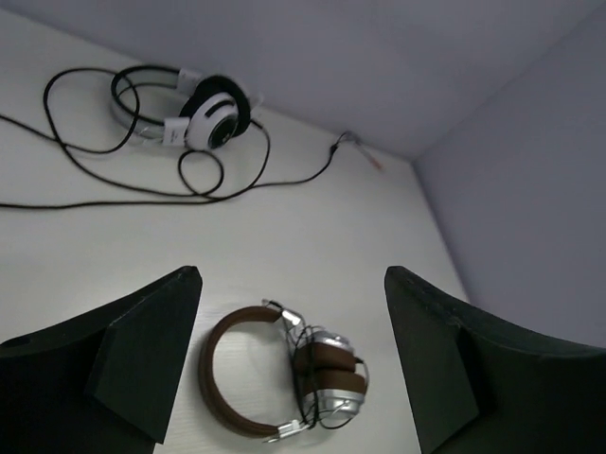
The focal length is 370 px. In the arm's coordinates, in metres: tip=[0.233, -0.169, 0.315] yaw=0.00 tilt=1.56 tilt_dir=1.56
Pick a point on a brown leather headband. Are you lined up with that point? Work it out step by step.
Brown leather headband: at (230, 418)
Going straight down, the gripper lands at: (124, 417)
Gap right in the image ~ 0.098 m
Gap up in the image ~ 0.005 m
Image right, in the arm's axes = (cos(yaw), sin(yaw)) = (cos(0.00), sin(0.00)) = (1.000, 0.000)
Image up, in the arm's axes = (-sin(yaw), cos(yaw)) = (0.000, 1.000)
Move = gap right * image right + gap up * image up = 0.098 * (1.000, 0.000) + 0.005 * (0.000, 1.000) = (0.098, 0.005) m
Target = tip + move = (0.233, -0.169) + (0.098, 0.005) = (0.331, -0.164) m
Distance to move = sqrt(0.098**2 + 0.005**2) = 0.098 m
Lined up (within 0.02 m)? 0.098 >= 0.02, so no
